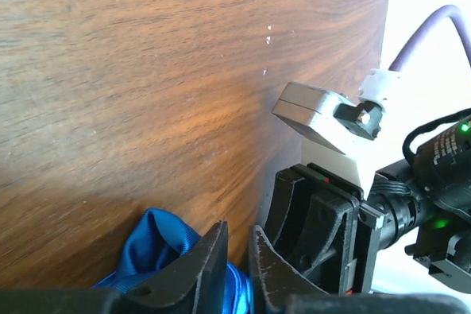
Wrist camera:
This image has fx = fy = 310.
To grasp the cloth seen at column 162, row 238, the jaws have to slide left.
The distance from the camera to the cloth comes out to 14 cm.
